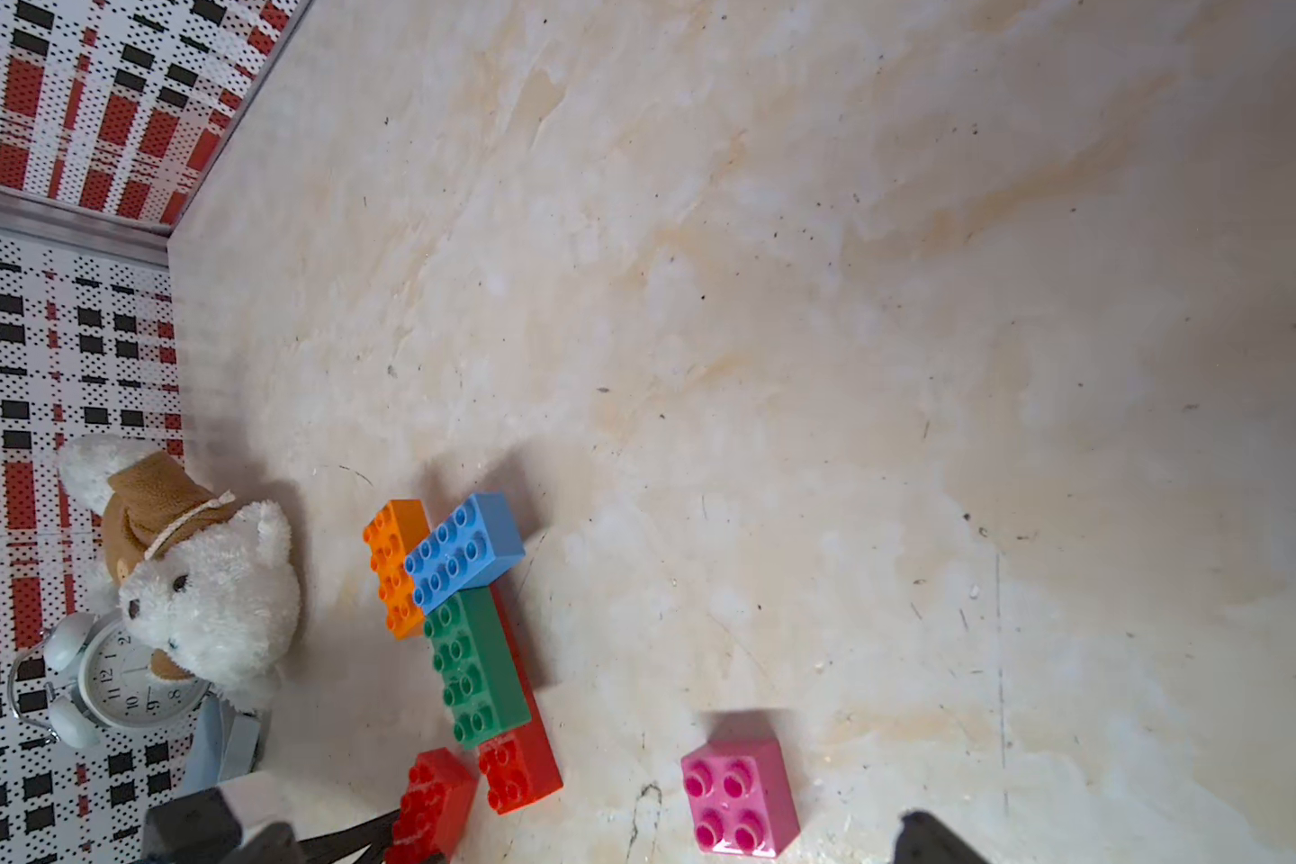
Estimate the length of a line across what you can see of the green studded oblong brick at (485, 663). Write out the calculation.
Real size ≈ 3.7 cm
Edges: (441, 678), (511, 655)
Apparent size = √((511 − 441)² + (678 − 655)²) = 74 px
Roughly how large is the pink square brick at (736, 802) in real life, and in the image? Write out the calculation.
Real size ≈ 3.6 cm
Edges: (691, 812), (791, 790)
Apparent size = √((791 − 691)² + (812 − 790)²) = 102 px
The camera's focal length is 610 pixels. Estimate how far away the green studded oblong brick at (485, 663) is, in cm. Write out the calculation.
Distance = focal length × real size / apparent size = 610 × 3.7 / 74 = 30.5 cm
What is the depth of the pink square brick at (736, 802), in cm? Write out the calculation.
Distance = focal length × real size / apparent size = 610 × 3.6 / 102 = 21.5 cm
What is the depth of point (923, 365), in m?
0.189
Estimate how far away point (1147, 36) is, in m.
0.153
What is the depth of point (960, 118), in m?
0.180
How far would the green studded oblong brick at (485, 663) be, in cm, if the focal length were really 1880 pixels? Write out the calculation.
Distance = focal length × real size / apparent size = 1880 × 3.7 / 74 = 94.0 cm
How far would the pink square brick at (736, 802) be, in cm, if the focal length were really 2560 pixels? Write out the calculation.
Distance = focal length × real size / apparent size = 2560 × 3.6 / 102 = 90.4 cm
